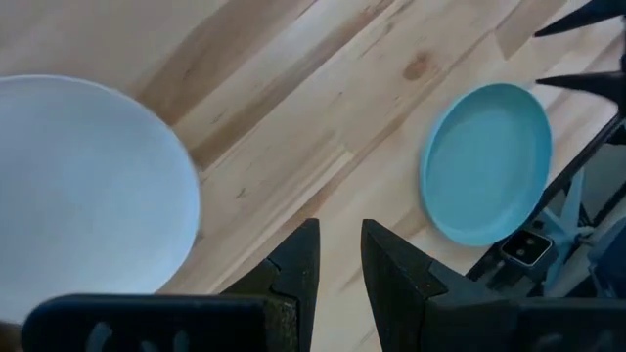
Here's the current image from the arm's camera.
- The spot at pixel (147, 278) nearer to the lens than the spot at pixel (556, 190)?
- yes
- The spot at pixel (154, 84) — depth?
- about 24.9 centimeters
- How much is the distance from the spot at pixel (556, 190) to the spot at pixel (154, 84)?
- about 50.1 centimeters
